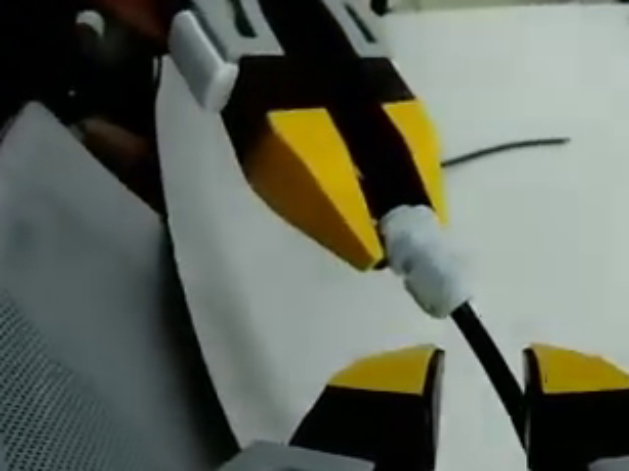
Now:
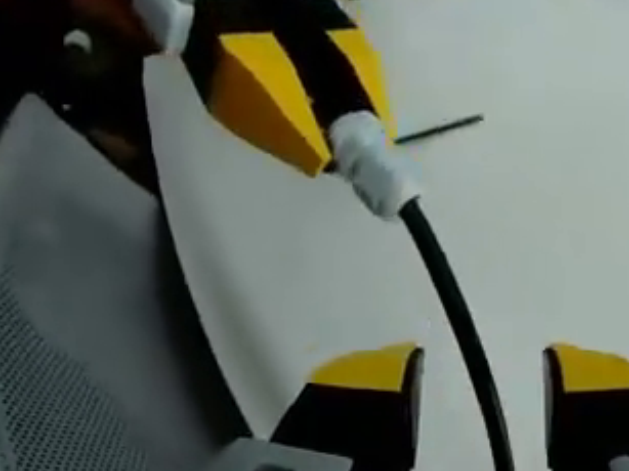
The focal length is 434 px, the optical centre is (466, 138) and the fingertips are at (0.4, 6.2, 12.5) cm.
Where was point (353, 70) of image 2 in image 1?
[410, 155]
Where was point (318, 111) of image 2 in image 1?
[371, 202]
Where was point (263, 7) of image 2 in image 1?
[314, 71]
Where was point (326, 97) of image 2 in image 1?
[380, 184]
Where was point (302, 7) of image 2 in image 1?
[357, 71]
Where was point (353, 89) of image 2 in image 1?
[410, 179]
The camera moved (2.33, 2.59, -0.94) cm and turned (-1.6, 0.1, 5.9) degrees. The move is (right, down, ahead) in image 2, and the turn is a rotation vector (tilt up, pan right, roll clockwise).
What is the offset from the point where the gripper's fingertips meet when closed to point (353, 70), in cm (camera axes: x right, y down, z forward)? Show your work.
In image 1: (410, 155)
Lens distortion: small
With the camera's turn undone = (410, 155) rotated by (1.6, -0.1, -5.9) degrees = (411, 149)
Shift in y = 149 − 70 = 79 px
Pixels from centre = 149 − 138 = 11 px
Depth = (focal length × move down − pixels from centre × move ahead) / shift = (434 × 2.59 − 11 × (-0.94)) / 79 = (1124.06 − (-10.34)) / 79 = 1134.4 / 79 = 14.4 cm
Right of the camera = (x − centre x) × depth / focal length = (353 − 466) × 14.4 / 434 = -3.7 cm
Down from the camera = (y − centre y) × depth / focal length = (70 − 138) × 14.4 / 434 = -2.3 cm
Offset = (right, down, depth) − fingertips = (-3.7, -2.3, 14.4) − (0.4, 6.2, 12.5) = (-4.1, -8.5, 1.9) cm
If I closed now, would that point be between the fingertips? no
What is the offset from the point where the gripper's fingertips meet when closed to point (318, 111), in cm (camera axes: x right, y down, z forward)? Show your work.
In image 1: (371, 202)
Lens distortion: small
With the camera's turn undone = (371, 202) rotated by (1.6, -0.1, -5.9) degrees = (377, 199)
Shift in y = 199 − 111 = 88 px
Pixels from centre = 199 − 138 = 61 px
Depth = (focal length × move down − pixels from centre × move ahead) / shift = (434 × 2.59 − 61 × (-0.94)) / 88 = (1124.06 − (-57.34)) / 88 = 1181.4 / 88 = 13.4 cm
Right of the camera ≈ -4.8 cm
Down from the camera ≈ -0.9 cm
Offset = (right, down, depth) − fingertips = (-4.8, -0.9, 13.4) − (0.4, 6.2, 12.5) = (-5.2, -7.1, 0.9) cm
If I closed now, would that point be between the fingertips? no
